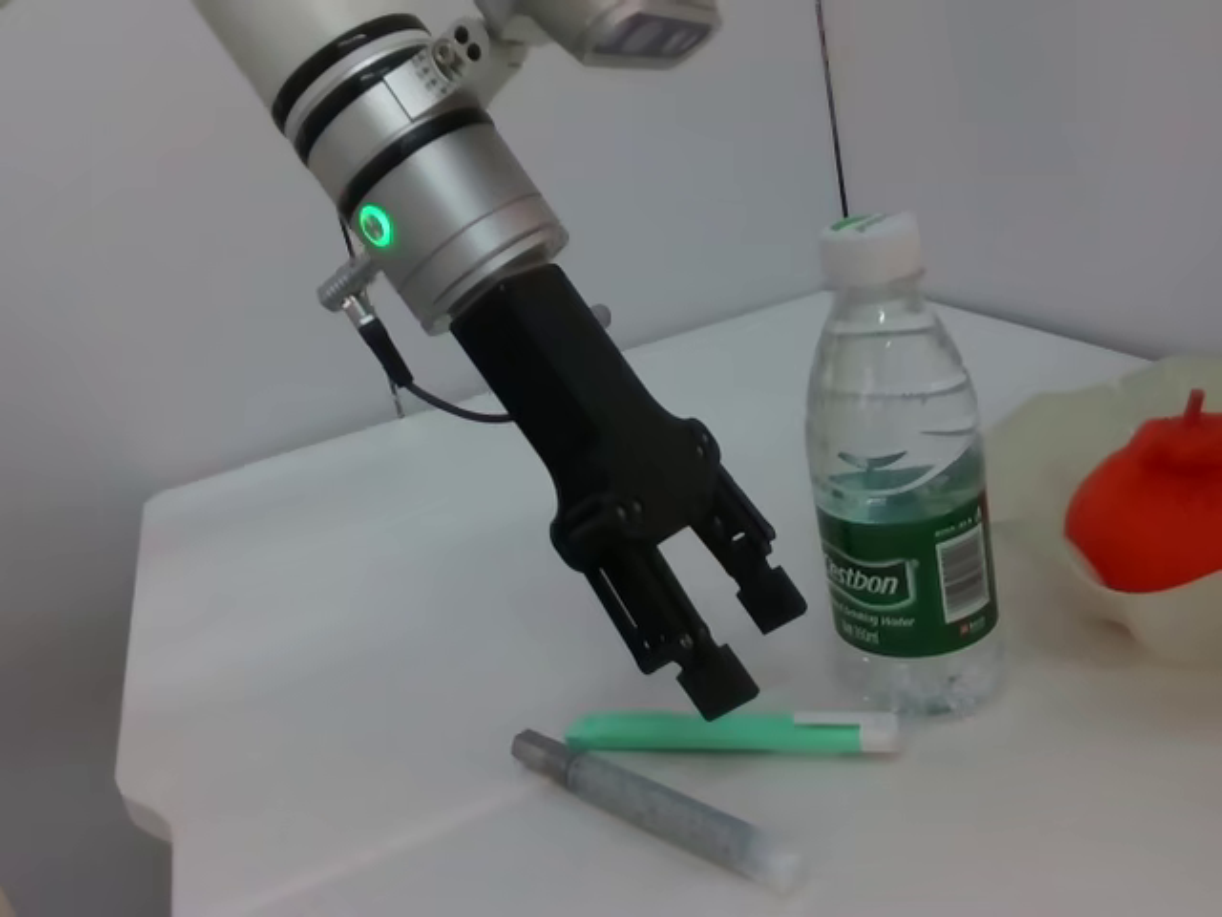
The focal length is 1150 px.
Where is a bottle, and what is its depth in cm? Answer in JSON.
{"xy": [892, 419], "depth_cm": 37.7}
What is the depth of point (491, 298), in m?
0.362
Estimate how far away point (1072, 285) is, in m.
0.748
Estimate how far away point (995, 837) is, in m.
0.356
